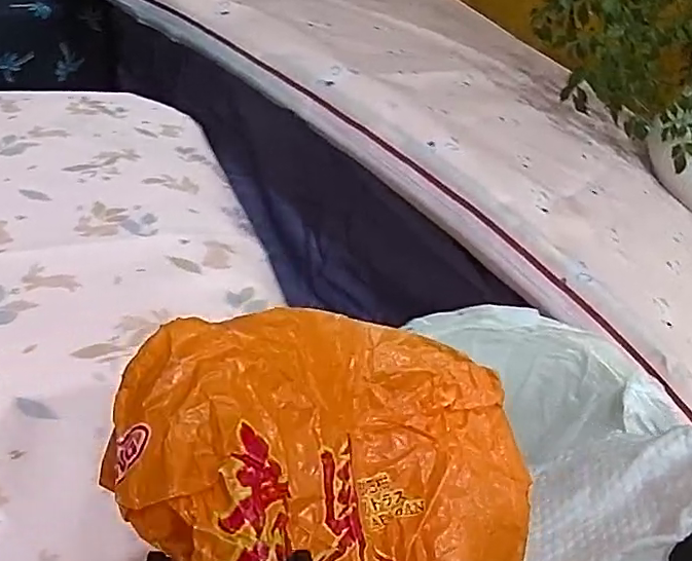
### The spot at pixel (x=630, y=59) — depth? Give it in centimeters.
about 65.2 cm

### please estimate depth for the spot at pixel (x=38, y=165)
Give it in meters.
about 0.362 m

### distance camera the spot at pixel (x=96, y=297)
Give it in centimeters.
about 29.2 cm

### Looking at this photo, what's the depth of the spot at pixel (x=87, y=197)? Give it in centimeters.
about 35.0 cm

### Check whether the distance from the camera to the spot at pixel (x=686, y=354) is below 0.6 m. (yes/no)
yes

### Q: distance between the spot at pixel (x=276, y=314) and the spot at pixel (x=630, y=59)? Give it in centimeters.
about 66.8 cm

